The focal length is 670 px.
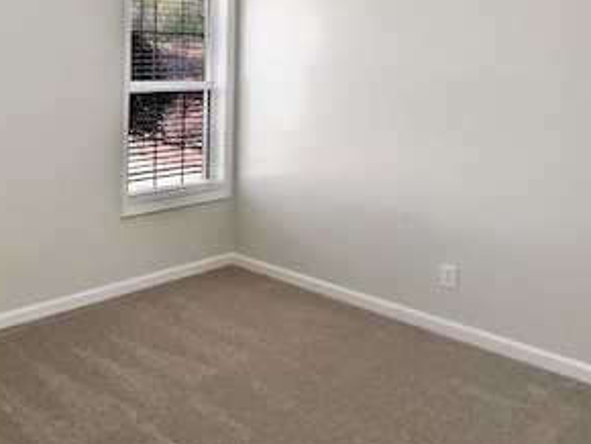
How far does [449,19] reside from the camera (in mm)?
3702

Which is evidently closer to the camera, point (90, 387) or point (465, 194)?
point (90, 387)

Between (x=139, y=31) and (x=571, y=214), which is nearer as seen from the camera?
(x=571, y=214)

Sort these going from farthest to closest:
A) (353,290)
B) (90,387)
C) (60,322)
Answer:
(353,290) → (60,322) → (90,387)

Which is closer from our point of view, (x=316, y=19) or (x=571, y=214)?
(x=571, y=214)

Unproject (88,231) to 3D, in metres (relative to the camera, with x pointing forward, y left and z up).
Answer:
(3.88, 1.25, -0.06)

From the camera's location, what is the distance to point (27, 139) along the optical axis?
346 centimetres

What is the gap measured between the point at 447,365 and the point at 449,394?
318 mm

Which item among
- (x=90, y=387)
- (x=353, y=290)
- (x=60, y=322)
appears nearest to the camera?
(x=90, y=387)

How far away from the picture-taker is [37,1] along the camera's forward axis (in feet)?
11.1

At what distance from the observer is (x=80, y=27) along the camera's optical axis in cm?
361

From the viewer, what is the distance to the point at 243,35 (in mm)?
4631

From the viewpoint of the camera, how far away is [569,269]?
349cm

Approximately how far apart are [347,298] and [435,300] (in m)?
0.58

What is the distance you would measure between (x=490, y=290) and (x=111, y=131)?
2286 millimetres

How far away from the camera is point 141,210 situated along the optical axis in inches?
165

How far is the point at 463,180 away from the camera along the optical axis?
149 inches

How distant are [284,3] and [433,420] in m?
2.73

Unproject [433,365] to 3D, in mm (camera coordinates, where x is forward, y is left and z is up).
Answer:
(3523, -652, -713)

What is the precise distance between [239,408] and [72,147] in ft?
5.89

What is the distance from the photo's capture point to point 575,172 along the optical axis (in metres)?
3.40

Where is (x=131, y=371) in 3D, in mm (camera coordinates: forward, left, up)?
(3134, 794, -722)

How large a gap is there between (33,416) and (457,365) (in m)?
2.07
